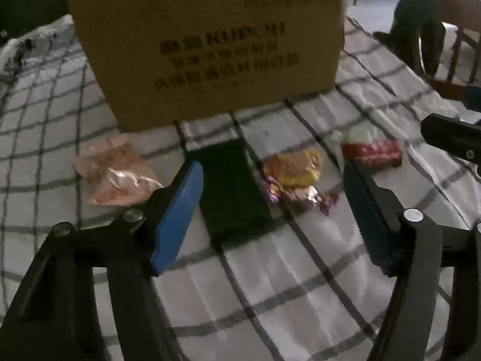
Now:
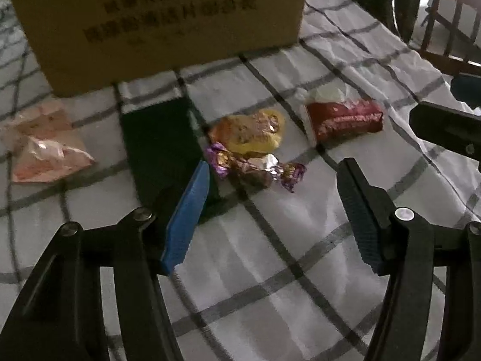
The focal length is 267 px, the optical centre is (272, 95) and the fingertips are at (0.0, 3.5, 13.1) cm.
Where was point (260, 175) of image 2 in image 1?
[303, 202]
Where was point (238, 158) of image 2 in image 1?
[286, 189]
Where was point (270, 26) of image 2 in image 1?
[311, 77]
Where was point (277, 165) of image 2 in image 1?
[317, 195]
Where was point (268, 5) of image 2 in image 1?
[309, 60]
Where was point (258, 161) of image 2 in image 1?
[302, 192]
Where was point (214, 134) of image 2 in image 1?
[266, 169]
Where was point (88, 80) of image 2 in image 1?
[153, 119]
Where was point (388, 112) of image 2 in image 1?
[407, 150]
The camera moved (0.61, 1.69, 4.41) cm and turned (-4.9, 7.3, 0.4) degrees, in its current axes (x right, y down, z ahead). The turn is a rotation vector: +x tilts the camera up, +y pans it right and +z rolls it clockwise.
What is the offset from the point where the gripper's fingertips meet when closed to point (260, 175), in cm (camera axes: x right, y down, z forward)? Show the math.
Same point in image 1: (303, 202)
Lens distortion: small
Corrected for the turn = (303, 202) rotated by (4.9, -7.3, -0.4) degrees = (269, 176)
Parallax in x = 269 - 260 = 9 px, too small to triangulate
Depth by eye ≈ 14.4 cm
Right of the camera = (x - centre x) × depth / focal length = (260 - 272) × 14.4 / 267 = -0.6 cm
Down from the camera = (y - centre y) × depth / focal length = (175 - 95) × 14.4 / 267 = 4.3 cm
Offset = (right, down, depth) - fingertips = (-0.6, 4.3, 14.4) - (0.0, 3.5, 13.1) = (-0.6, 0.8, 1.3) cm
Between the fingers? maybe
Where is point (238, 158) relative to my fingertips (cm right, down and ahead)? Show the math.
Same point in image 1: (286, 189)
Lens distortion: too large to triangulate
Depth by eye ≈ 15.1 cm
Right of the camera ≈ -2.0 cm
Down from the camera ≈ 3.7 cm
Offset = (right, down, depth) - fingertips = (-2.0, 3.7, 15.1) - (0.0, 3.5, 13.1) = (-2.0, 0.2, 2.0) cm
Between the fingers? no
